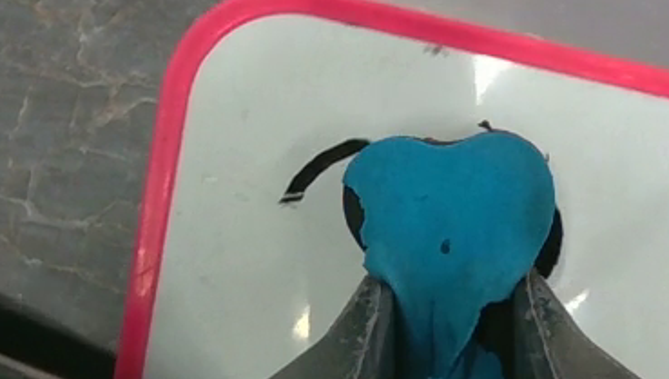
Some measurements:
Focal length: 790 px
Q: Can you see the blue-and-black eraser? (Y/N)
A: Y
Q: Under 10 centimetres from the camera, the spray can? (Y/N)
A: The camera can't see the spray can from here.
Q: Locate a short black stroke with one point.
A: <319, 167>
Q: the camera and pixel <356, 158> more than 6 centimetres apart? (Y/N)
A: Y
